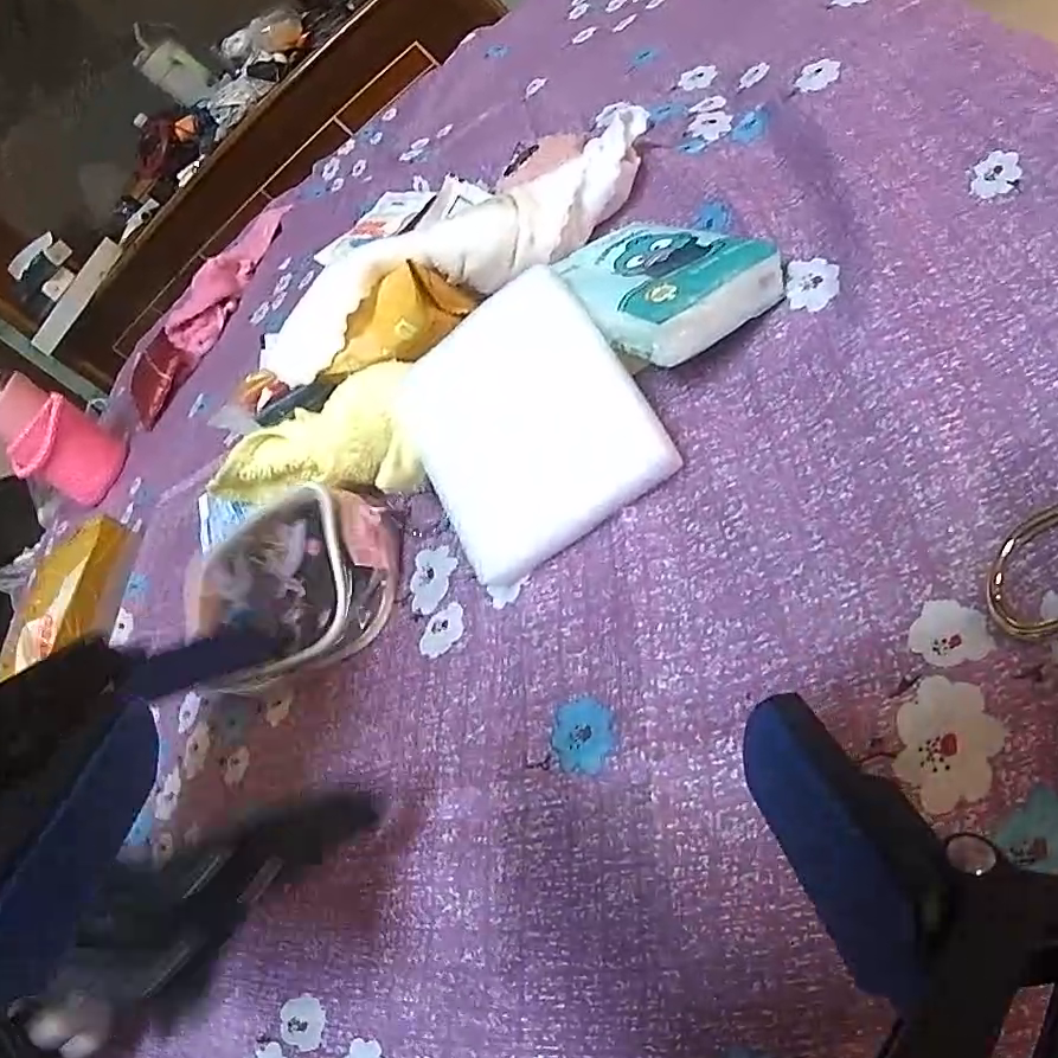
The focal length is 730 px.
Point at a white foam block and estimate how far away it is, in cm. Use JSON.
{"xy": [530, 430], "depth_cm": 20.9}
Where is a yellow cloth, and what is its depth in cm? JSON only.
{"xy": [352, 441], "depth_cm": 27.2}
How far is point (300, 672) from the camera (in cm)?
27.4
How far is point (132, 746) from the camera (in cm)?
9.7
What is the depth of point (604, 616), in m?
0.189
